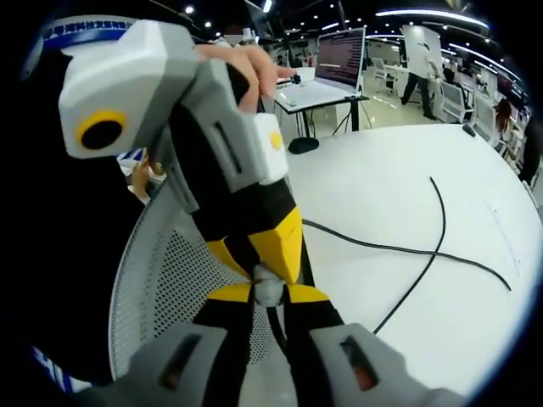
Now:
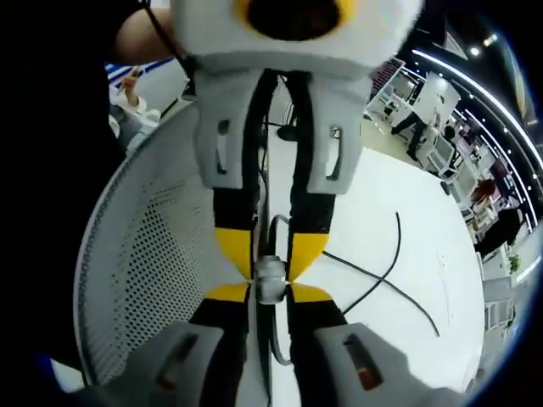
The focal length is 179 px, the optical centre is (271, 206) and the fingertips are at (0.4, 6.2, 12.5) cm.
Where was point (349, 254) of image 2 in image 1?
[395, 240]
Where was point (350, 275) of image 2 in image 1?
[403, 260]
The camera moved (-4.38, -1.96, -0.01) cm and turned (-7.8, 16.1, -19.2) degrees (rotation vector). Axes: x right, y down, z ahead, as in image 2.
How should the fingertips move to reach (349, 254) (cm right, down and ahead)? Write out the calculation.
Same point in image 1: (395, 240)
Lens distortion: too large to triangulate
Depth by eye ~ 33.5 cm
Right of the camera ~ 16.2 cm
Down from the camera ~ 10.1 cm
From the fingertips = (right, down, depth) - fingertips = (16.2, 10.1, 33.5) - (0.4, 6.2, 12.5) = (15.8, 3.9, 21.0) cm
Between the fingers? no
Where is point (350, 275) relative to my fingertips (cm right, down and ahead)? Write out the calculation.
Same point in image 1: (403, 260)
Lens distortion: too large to triangulate
Depth by eye ~ 30.7 cm
Right of the camera ~ 15.5 cm
Down from the camera ~ 13.7 cm
From the fingertips = (right, down, depth) - fingertips = (15.5, 13.7, 30.7) - (0.4, 6.2, 12.5) = (15.1, 7.5, 18.2) cm
Between the fingers? no
